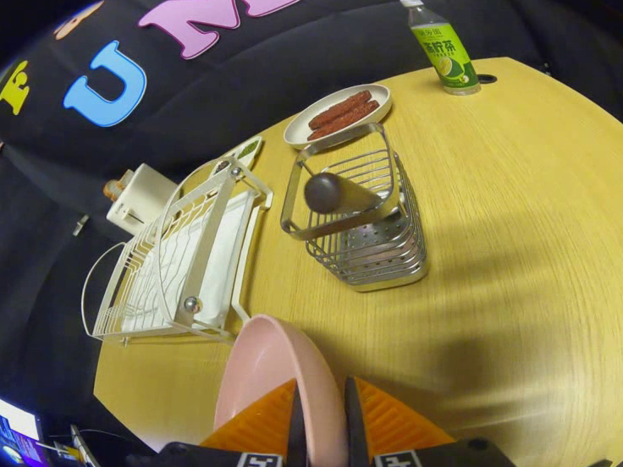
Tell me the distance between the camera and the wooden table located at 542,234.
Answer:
0.168 m
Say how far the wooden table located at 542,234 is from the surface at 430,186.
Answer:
0.124 m
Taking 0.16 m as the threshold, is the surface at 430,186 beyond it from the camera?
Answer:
yes
